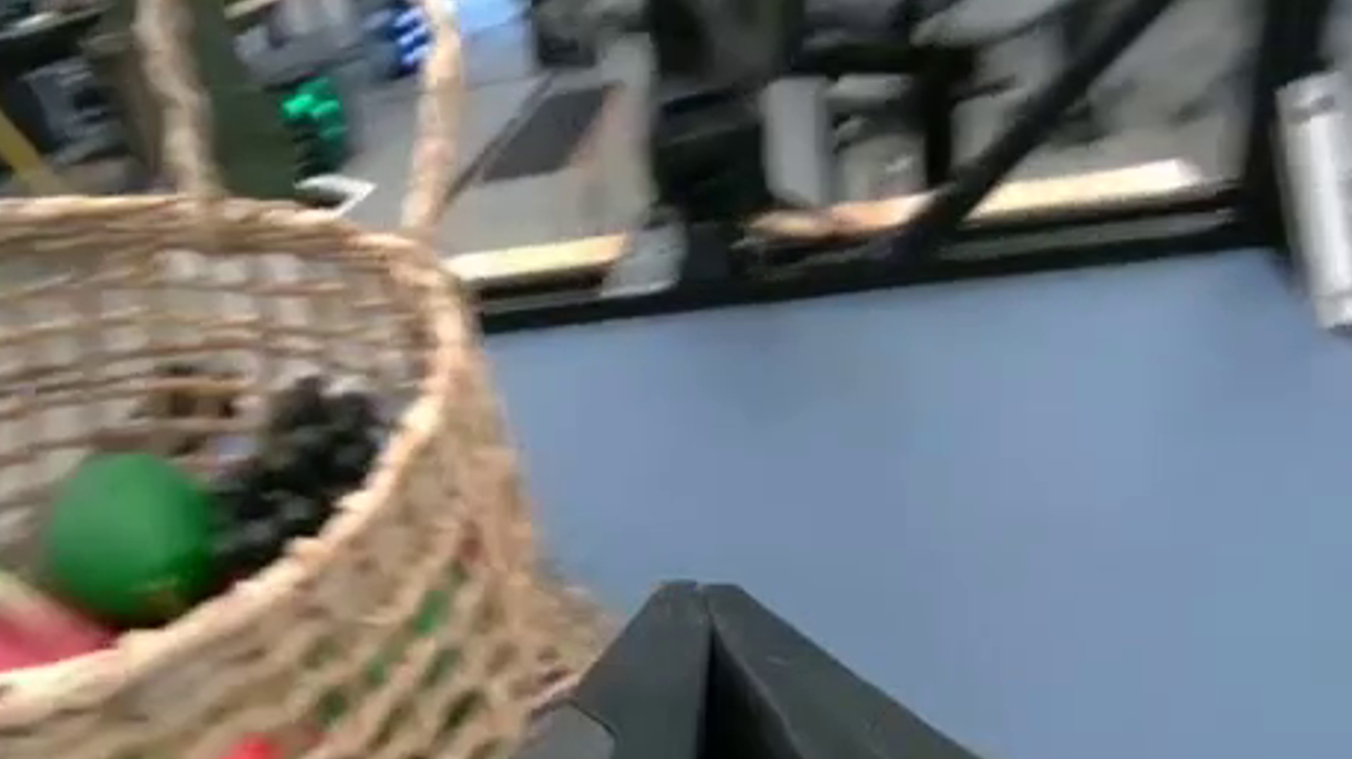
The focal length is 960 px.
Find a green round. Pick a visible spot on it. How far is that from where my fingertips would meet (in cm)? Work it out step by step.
Where the fingertips would meet: pixel (698, 637), depth ≈ 11.0 cm
Green round: pixel (125, 544), depth ≈ 35.0 cm
Ahead = object depth − fingertip depth = 35.0 − 11.0 = 24.0 cm
Right of the fingertips ≈ -18.8 cm
Down from the fingertips ≈ 0.9 cm
Distance = √(ahead² + right² + down²) = √(24.0² + (-18.8)² + 0.9²) = 30.5 cm
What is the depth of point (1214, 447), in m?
0.47
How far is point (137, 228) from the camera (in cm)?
37.5
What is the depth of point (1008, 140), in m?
0.62
